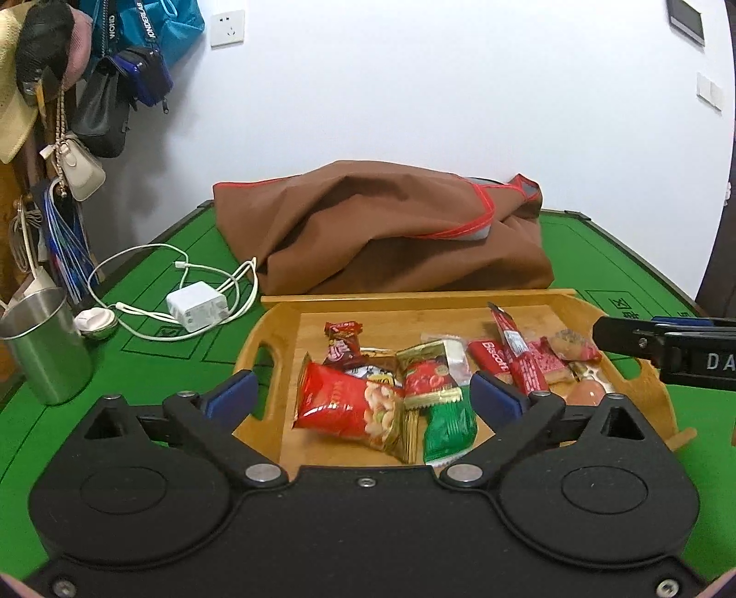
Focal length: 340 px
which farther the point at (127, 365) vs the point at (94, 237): the point at (94, 237)
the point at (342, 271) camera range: 0.361 m
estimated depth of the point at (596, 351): 0.261 m
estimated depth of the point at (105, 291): 0.410 m
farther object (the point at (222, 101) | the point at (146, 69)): the point at (222, 101)
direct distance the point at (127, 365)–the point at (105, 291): 0.205 m
